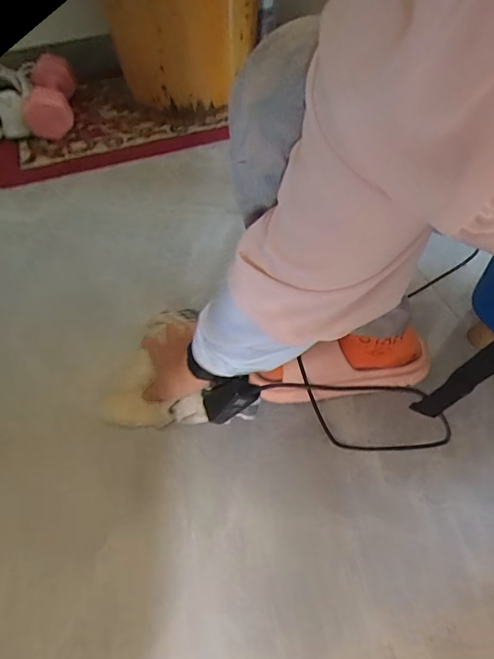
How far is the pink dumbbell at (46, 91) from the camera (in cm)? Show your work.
Endpoints: (52, 53), (47, 140)
Actual size ≈ 20.6 cm
Size in the image = √((52 − 47)² + (140 − 53)²) = 87 px
Focal length ≈ 430 px
Distance from the camera = focal length × actual size / size in the image = 430 × 20.6 / 87 = 101.8 cm
